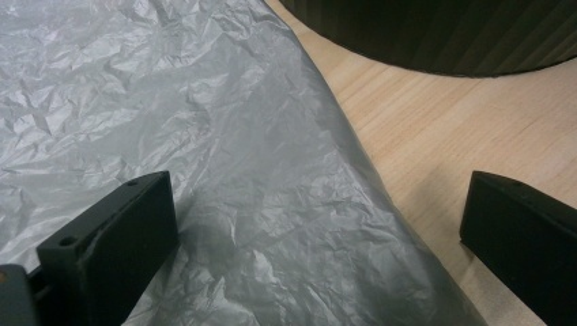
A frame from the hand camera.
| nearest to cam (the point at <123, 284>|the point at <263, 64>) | The point at <123, 284>. |
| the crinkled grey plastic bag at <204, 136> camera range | 11.8cm. |
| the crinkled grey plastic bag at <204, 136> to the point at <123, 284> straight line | 6.6cm. |
